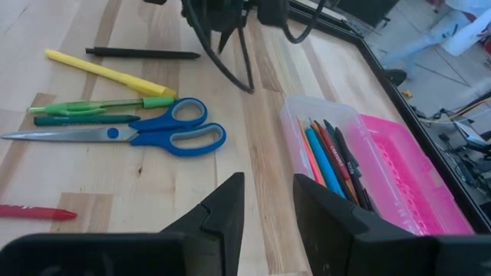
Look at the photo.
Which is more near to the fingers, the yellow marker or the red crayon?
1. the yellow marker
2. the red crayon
2
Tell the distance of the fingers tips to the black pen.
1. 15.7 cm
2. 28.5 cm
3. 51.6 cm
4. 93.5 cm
2
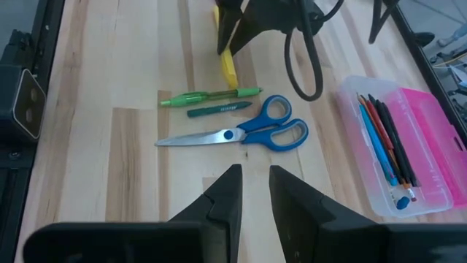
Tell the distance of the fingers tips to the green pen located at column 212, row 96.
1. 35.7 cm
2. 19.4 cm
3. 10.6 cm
2
